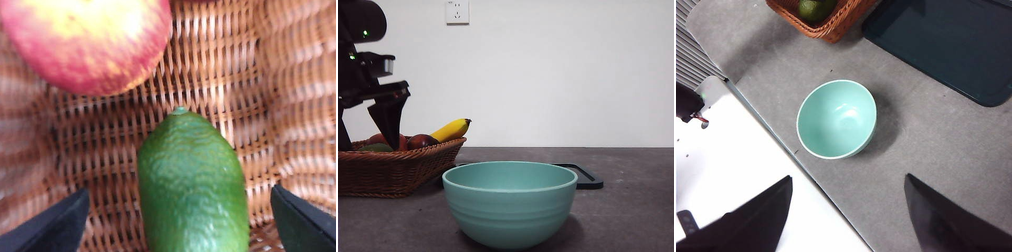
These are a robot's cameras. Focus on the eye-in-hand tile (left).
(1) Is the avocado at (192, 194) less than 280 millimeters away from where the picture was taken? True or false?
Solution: True
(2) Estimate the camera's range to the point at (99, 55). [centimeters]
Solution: About 11.1 centimeters.
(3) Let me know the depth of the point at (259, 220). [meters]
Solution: It's roughly 0.179 meters from the lens.
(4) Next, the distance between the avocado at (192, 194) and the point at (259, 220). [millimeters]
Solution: 84 millimeters or so.
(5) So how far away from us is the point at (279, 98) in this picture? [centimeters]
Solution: The point at (279, 98) sits about 17.0 centimeters away.
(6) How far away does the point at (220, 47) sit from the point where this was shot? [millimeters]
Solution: About 177 millimeters.
